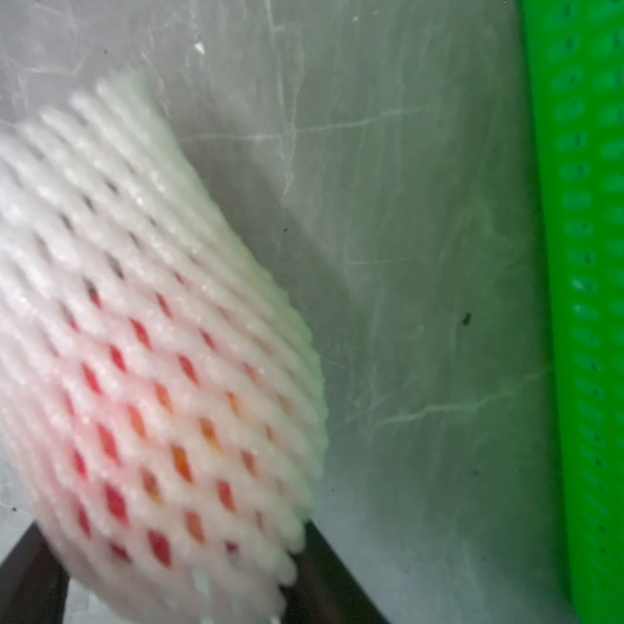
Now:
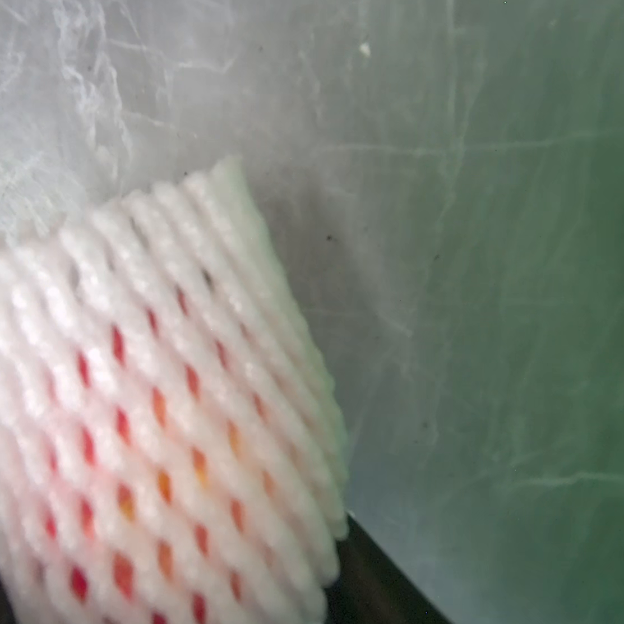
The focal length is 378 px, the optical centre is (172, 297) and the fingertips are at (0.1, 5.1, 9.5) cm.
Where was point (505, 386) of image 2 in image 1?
[357, 338]
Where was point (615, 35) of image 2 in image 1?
[406, 26]
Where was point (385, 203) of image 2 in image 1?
[235, 186]
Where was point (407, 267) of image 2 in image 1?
[261, 242]
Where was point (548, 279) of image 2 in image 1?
[380, 241]
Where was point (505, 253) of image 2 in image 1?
[342, 221]
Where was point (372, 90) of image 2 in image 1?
[210, 84]
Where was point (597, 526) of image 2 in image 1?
[447, 450]
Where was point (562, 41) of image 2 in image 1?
[365, 33]
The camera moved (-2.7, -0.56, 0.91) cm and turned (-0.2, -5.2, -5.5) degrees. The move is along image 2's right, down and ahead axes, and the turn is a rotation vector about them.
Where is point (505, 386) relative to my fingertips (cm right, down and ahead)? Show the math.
Match in image 1: (357, 338)
Lens distortion: small
With the camera's turn undone = (357, 338) rotated by (0.2, 5.2, 5.5) degrees = (396, 359)
Shift in x = 396 - 505 = -109 px
Pixels from centre = 396 - 172 = 224 px
Depth = (focal length * move right - pixels from centre * move ahead) / shift = (378 * (-2.7) - 224 * 0.91) / (-109) = (-1020.6 - 203.84) / (-109) = -1224.44 / (-109) = 11.2 cm
Right of the camera = (x - centre x) * depth / focal length = (505 - 172) * 11.2 / 378 = 9.9 cm
Down from the camera = (y - centre y) * depth / focal length = (386 - 297) * 11.2 / 378 = 2.6 cm
From the fingertips = (right, down, depth) - fingertips = (9.9, 2.6, 11.2) - (0.1, 5.1, 9.5) = (9.8, -2.5, 1.7) cm
Is that point where the fingertips would close? no
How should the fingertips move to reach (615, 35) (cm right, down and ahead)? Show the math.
Match in image 1: (406, 26)
Lens distortion: small
With the camera's turn undone = (406, 26) rotated by (0.2, 5.2, 5.5) degrees = (485, 33)
Shift in x = 485 - 615 = -130 px
Pixels from centre = 485 - 172 = 313 px
Depth = (focal length * move right - pixels from centre * move ahead) / shift = (378 * (-2.7) - 313 * 0.91) / (-130) = (-1020.6 - 284.83) / (-130) = -1305.43 / (-130) = 10.0 cm
Right of the camera: about 11.8 cm
Down from the camera: about -6.5 cm
From the fingertips = (right, down, depth) - fingertips = (11.8, -6.5, 10.0) - (0.1, 5.1, 9.5) = (11.7, -11.6, 0.5) cm
Is that point where the fingertips would close? no
